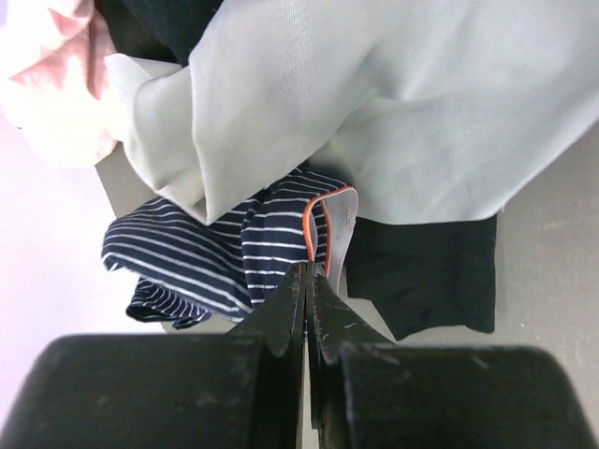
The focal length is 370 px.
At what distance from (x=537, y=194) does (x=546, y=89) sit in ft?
0.15

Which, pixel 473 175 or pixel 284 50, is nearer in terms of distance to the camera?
pixel 284 50

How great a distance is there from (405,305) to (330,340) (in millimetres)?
134

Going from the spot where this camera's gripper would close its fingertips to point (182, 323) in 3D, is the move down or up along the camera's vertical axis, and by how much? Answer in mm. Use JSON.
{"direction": "down", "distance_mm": 57}

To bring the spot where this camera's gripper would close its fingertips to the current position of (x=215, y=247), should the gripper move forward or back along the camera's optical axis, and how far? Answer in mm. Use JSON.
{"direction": "forward", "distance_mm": 33}

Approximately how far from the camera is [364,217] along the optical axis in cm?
18.7

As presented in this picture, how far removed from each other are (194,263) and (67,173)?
8.58 inches

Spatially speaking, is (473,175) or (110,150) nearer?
(473,175)

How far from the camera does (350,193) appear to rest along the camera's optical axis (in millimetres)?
170

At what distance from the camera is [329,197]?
0.558 ft

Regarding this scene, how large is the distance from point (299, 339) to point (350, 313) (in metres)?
0.02

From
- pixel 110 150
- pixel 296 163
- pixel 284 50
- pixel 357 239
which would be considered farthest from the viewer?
pixel 110 150

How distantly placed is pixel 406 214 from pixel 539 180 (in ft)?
0.18

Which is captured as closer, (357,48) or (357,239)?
(357,48)

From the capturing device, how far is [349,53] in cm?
9.5

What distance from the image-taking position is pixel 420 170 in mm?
160

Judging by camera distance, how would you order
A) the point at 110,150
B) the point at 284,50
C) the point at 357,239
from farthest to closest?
the point at 110,150 > the point at 357,239 > the point at 284,50

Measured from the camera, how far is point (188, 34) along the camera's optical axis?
0.370 ft

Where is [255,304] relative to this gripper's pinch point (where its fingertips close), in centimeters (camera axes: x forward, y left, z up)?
(1.0, 2.2, -1.5)

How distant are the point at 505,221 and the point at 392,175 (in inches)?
2.14

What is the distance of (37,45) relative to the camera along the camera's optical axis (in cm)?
17.6

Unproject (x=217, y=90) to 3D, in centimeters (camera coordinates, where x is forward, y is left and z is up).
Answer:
(10.0, 2.4, 3.7)

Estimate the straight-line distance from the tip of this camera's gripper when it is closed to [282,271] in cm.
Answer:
1.1

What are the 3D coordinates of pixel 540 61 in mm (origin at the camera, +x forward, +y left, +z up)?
(120, -78, 54)

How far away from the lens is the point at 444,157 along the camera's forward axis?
0.15 meters

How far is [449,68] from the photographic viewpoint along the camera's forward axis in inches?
5.15

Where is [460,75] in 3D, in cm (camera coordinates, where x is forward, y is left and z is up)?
(13.2, -5.7, 5.5)
